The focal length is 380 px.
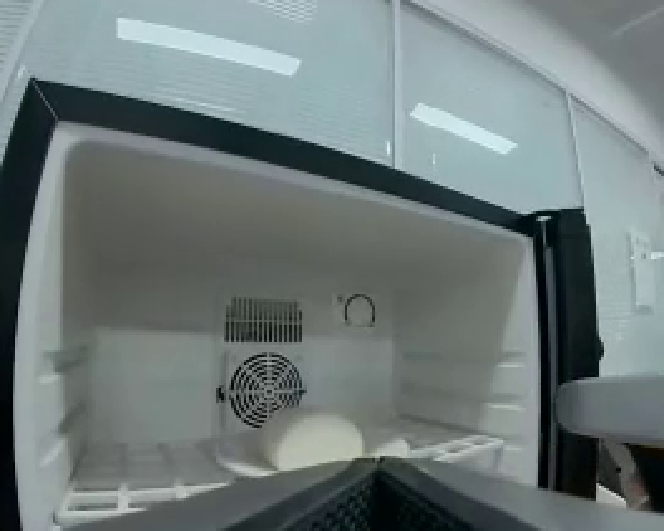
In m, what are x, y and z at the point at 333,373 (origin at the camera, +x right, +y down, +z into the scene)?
(0.000, 0.125, 0.426)

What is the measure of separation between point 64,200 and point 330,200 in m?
0.148

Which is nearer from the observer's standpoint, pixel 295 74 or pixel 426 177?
pixel 295 74

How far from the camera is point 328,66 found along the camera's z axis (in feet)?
3.549

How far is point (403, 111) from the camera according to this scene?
3.827ft

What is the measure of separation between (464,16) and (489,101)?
434 mm

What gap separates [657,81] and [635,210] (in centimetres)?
142.0

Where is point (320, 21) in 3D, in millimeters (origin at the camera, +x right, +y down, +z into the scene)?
(-50, -780, 1103)

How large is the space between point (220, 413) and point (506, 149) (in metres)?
1.426

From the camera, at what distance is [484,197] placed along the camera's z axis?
1.263m

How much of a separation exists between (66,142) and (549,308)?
36.4cm

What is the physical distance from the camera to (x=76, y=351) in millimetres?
229

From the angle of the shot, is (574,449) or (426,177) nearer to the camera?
(574,449)

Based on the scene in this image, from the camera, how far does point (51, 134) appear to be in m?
0.156

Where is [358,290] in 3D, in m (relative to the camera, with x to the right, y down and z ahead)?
(0.032, 0.031, 0.459)

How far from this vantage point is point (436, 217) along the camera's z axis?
26.6 centimetres

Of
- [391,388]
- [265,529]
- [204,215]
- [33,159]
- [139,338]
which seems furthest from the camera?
[391,388]

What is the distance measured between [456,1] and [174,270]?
1729 millimetres

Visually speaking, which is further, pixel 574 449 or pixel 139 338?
pixel 139 338

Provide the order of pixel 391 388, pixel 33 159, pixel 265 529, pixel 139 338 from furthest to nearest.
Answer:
pixel 391 388
pixel 139 338
pixel 33 159
pixel 265 529

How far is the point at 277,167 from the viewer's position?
0.211 meters

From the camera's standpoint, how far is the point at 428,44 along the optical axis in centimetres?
128.9

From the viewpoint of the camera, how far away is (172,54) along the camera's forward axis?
89.2cm
